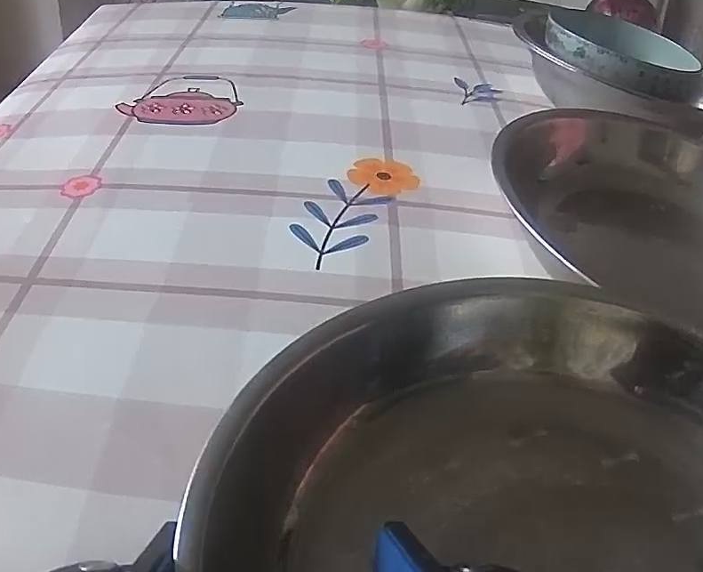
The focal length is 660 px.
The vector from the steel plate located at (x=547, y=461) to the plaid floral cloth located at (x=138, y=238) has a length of 0.19m.
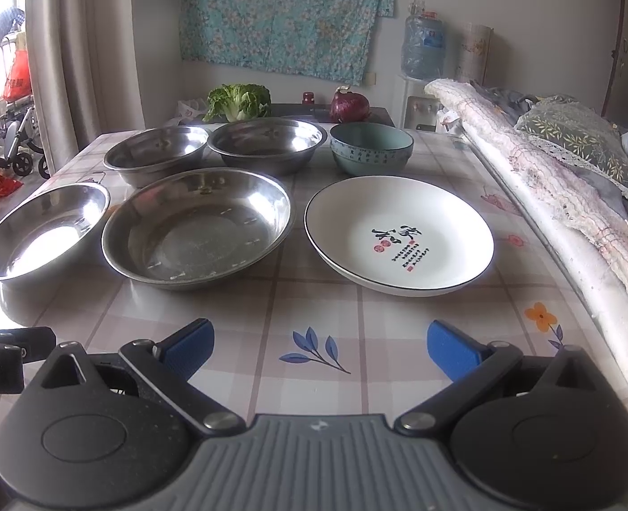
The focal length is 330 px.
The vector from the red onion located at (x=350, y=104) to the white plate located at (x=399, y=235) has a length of 0.51m.
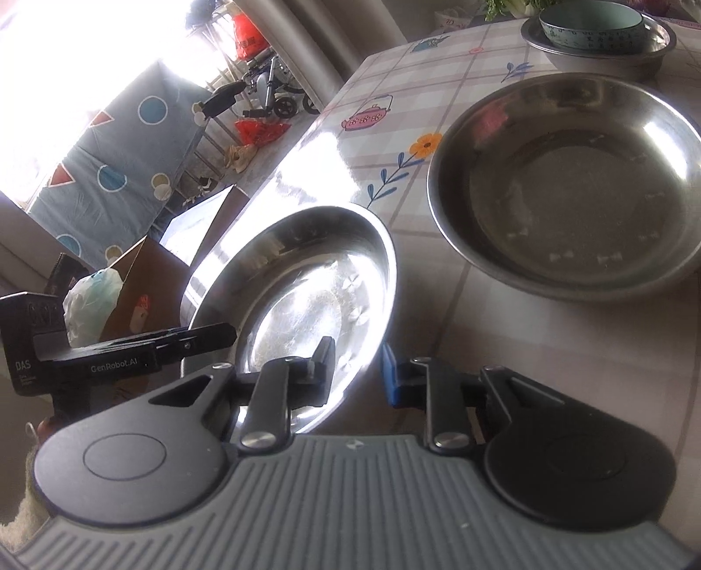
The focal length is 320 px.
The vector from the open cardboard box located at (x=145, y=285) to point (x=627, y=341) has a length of 0.68m.
